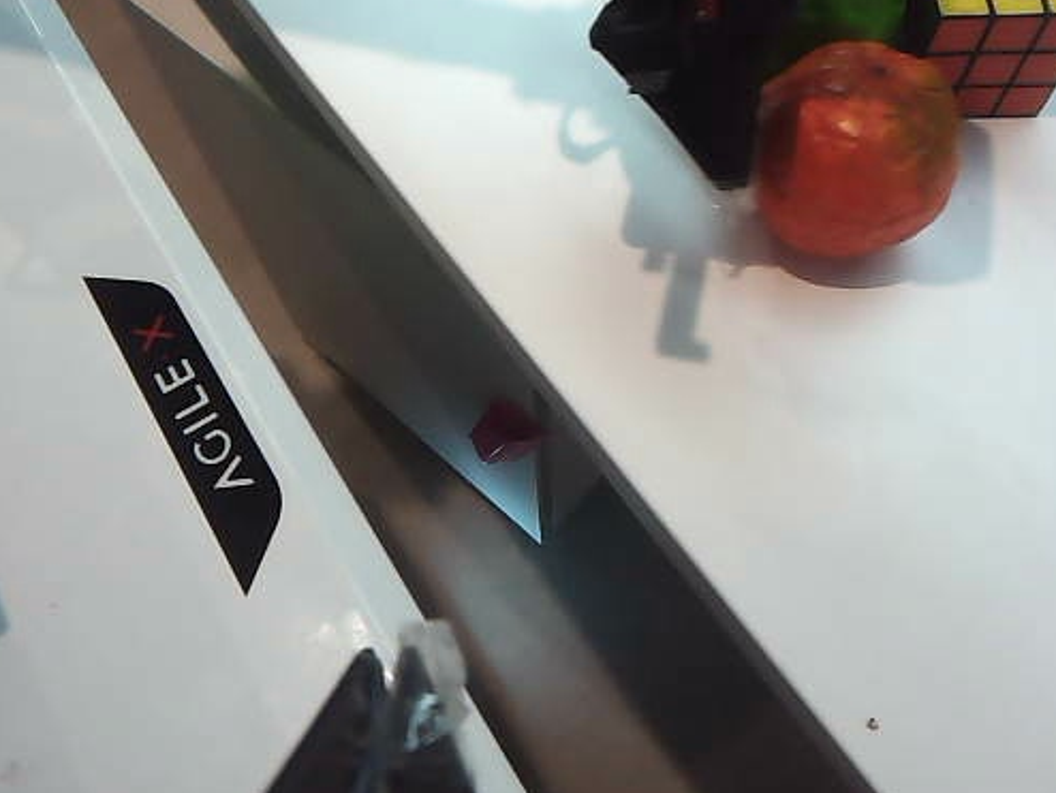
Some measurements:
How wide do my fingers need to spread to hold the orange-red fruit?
6.7 centimeters.
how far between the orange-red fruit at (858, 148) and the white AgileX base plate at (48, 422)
30.4 centimeters.
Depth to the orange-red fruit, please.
32.0 centimeters.
